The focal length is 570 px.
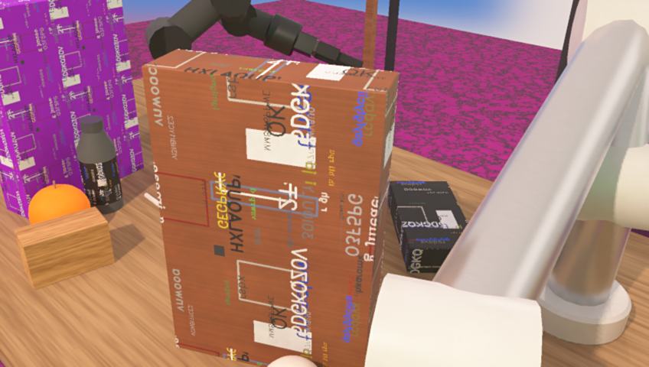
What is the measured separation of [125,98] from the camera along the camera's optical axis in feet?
2.81

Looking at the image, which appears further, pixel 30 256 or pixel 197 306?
pixel 30 256

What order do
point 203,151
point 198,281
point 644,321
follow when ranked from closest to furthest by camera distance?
point 203,151
point 198,281
point 644,321

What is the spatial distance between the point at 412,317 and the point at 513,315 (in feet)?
0.19

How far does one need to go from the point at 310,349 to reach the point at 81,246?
1.024ft

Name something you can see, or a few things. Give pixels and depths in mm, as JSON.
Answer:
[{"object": "bottle", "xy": [99, 166], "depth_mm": 763}, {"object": "box", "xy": [425, 222], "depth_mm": 728}, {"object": "block", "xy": [65, 246], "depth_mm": 648}]

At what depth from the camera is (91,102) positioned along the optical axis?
2.649 ft

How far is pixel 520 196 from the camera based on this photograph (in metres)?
0.39

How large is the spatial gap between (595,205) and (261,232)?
311 mm

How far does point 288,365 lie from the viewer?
476 mm

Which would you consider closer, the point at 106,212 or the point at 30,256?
the point at 30,256

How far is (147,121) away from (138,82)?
0.846 ft

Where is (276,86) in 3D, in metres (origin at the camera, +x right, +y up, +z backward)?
(-0.035, 0.071, -0.415)

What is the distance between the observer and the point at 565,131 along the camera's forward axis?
436mm

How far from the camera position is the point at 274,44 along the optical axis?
108.3cm

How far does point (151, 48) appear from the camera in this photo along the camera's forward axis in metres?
0.93

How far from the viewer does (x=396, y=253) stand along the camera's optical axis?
0.73 meters

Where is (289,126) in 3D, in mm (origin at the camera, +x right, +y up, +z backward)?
(-26, 43, -427)
